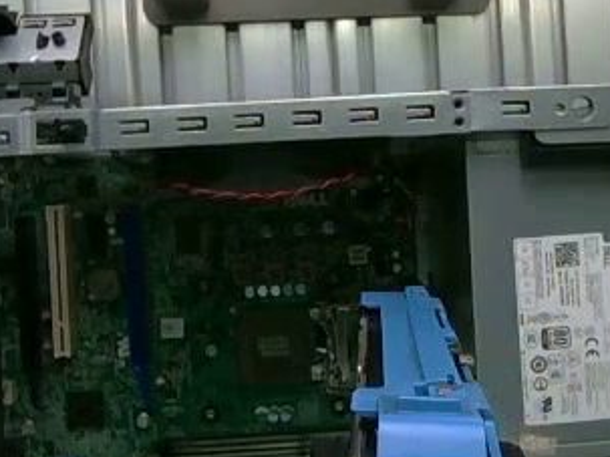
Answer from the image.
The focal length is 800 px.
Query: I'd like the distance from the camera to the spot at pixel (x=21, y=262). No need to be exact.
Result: Looks like 47 centimeters.
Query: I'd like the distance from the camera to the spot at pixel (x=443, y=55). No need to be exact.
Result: Looks like 47 centimeters.
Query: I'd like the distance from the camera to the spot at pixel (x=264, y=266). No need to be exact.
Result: Looks like 47 centimeters.
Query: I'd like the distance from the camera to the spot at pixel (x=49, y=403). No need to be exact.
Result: Looks like 48 centimeters.
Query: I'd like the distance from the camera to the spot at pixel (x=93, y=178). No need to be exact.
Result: Looks like 47 centimeters.
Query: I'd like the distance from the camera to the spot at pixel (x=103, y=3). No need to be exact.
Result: Looks like 48 centimeters.
